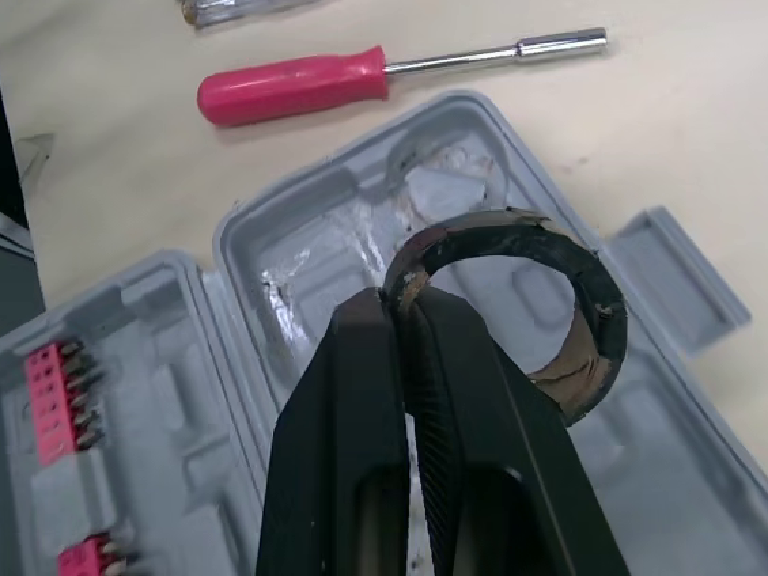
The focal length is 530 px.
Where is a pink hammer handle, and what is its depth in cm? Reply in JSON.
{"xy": [239, 97], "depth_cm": 24.4}
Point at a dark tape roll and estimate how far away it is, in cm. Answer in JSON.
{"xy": [578, 378], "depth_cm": 8.8}
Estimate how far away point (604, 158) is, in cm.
20.9
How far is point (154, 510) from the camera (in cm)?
19.5
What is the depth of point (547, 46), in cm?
22.6
